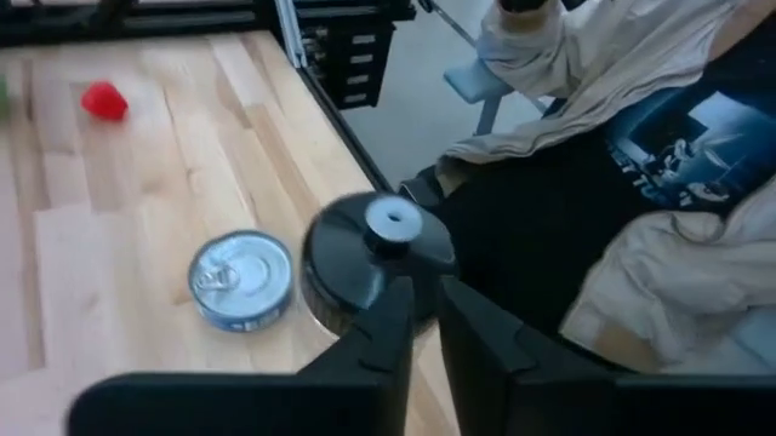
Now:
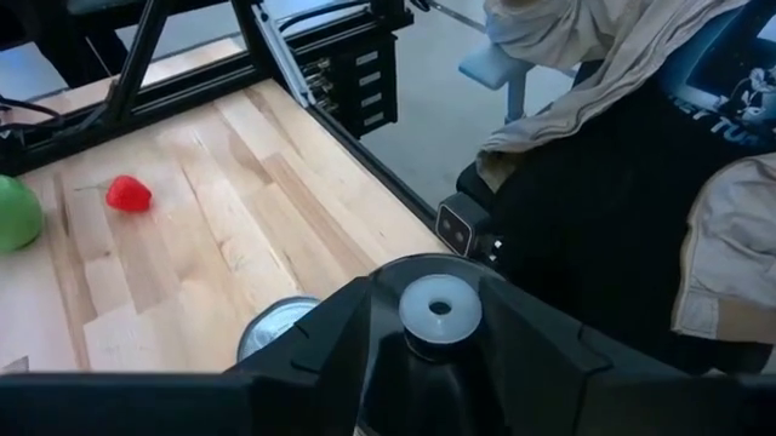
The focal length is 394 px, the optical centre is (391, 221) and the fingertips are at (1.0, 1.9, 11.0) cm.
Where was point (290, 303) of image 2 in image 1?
[246, 236]
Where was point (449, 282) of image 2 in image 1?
[403, 203]
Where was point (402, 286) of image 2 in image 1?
[367, 201]
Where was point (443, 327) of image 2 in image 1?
[394, 229]
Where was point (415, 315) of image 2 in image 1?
[376, 219]
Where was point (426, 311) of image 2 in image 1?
[385, 217]
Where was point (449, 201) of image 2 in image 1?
[408, 183]
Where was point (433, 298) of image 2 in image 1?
[391, 211]
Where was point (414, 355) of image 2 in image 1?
[370, 249]
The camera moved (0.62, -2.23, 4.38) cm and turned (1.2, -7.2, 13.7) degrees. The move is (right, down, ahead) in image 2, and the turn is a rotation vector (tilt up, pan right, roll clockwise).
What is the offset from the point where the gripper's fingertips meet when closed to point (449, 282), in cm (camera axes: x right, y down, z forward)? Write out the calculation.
Match in image 1: (403, 203)
Lens distortion: small
Without the rotation = (403, 203) rotated by (-1.2, 7.2, -13.7) degrees = (449, 203)
Parallax in y = 203 - 282 = -79 px
Pixels from centre = 203 - 221 = -18 px
Depth = (focal length * move down - pixels from centre * move ahead) / parallax = (394 * (-2.23) - (-18) * 4.38) / (-79) = (-878.62 - (-78.84)) / (-79) = -799.78 / (-79) = 10.1 cm
Right of the camera = (x - centre x) * depth / focal length = (449 - 391) * 10.1 / 394 = 1.5 cm
Down from the camera = (y - centre y) * depth / focal length = (282 - 221) * 10.1 / 394 = 1.6 cm
From the fingertips = (right, down, depth) - fingertips = (1.5, 1.6, 10.1) - (1.0, 1.9, 11.0) = (0.5, -0.3, -0.9) cm
Is that point where the fingertips would close? yes
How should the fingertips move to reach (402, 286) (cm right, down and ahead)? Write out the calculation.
Match in image 1: (367, 201)
Lens distortion: small
Without the rotation = (367, 201) rotated by (-1.2, 7.2, -13.7) degrees = (413, 210)
Parallax in y = 210 - 286 = -76 px
Pixels from centre = 210 - 221 = -11 px
Depth = (focal length * move down - pixels from centre * move ahead) / parallax = (394 * (-2.23) - (-11) * 4.38) / (-76) = (-878.62 - (-48.18)) / (-76) = -830.44 / (-76) = 10.9 cm
Right of the camera = (x - centre x) * depth / focal length = (402 - 391) * 10.9 / 394 = 0.3 cm
Down from the camera = (y - centre y) * depth / focal length = (286 - 221) * 10.9 / 394 = 1.8 cm
From the fingertips = (right, down, depth) - fingertips = (0.3, 1.8, 10.9) - (1.0, 1.9, 11.0) = (-0.7, -0.1, -0.1) cm
Is that point where the fingertips would close? yes
